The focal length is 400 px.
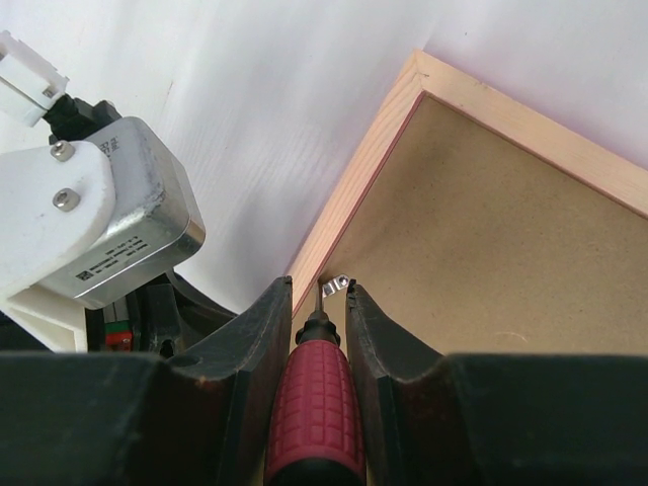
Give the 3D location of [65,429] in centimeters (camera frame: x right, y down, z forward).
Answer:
(-2.0, 1.4, 3.0)

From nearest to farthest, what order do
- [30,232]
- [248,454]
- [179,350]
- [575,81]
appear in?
[248,454], [30,232], [179,350], [575,81]

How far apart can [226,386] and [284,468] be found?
3.2 centimetres

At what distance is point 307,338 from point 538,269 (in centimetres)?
12.4

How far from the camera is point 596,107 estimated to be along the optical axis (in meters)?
0.17

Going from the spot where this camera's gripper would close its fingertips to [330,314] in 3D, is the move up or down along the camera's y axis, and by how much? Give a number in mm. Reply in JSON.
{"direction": "down", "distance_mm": 24}

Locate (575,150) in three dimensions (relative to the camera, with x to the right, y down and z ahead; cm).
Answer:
(10.7, -4.0, 16.8)

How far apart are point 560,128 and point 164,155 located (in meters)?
0.16

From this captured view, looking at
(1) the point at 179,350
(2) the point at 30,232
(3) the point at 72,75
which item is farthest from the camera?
(3) the point at 72,75

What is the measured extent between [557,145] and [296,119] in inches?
5.22

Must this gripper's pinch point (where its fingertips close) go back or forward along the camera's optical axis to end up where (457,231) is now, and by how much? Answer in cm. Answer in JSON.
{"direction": "forward", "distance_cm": 4.8}

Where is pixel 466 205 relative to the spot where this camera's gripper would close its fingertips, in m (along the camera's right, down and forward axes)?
(0.072, -0.036, 0.044)

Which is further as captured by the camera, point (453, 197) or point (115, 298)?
point (453, 197)

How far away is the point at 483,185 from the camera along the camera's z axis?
0.19 m

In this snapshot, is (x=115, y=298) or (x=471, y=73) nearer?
(x=115, y=298)

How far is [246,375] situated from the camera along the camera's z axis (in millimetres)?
67

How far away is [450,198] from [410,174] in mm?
23

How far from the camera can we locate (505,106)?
0.579 feet

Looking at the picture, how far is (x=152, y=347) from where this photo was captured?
136mm

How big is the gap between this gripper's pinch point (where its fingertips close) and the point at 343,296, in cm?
7.9

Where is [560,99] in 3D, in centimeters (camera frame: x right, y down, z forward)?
(10.4, -6.3, 17.4)

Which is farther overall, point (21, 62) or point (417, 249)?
point (417, 249)

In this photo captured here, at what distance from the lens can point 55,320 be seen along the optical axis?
10.2 centimetres

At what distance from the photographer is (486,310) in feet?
0.65

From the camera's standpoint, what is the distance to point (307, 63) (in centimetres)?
21.7

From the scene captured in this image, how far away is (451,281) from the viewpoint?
203 mm
